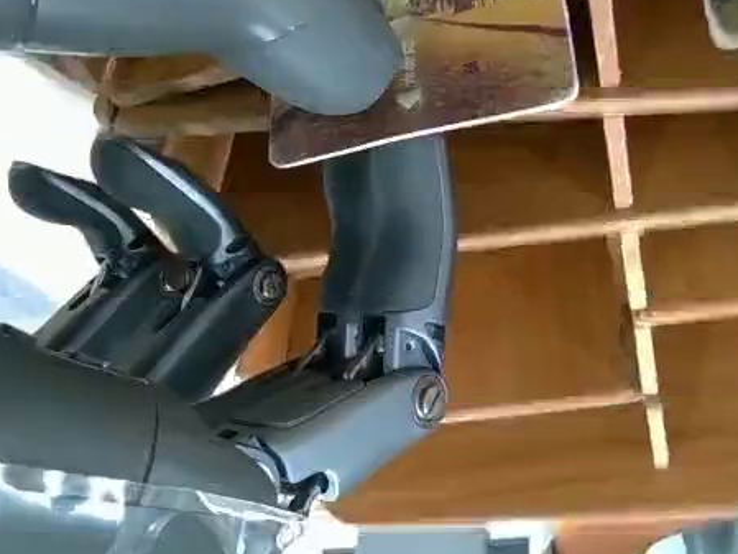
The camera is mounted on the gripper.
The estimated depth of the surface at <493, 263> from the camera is 8.6 inches.
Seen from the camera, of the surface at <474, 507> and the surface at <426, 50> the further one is the surface at <474, 507>.
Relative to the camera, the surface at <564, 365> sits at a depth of 7.6 inches.
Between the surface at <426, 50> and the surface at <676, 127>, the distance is 2.5 inches.
